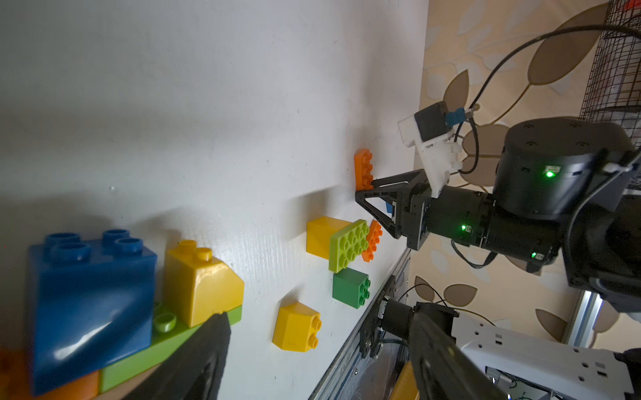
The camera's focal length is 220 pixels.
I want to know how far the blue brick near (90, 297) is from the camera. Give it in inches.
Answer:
3 in from the camera.
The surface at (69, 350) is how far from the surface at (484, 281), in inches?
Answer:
~33 in
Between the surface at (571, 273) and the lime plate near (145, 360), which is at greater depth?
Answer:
Farther: the surface at (571, 273)
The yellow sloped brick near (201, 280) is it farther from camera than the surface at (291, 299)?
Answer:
nope
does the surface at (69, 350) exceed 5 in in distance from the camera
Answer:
nope
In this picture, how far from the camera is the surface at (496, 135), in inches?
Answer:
Looks like 22 in.
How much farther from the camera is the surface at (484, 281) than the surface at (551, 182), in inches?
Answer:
By about 18 in.
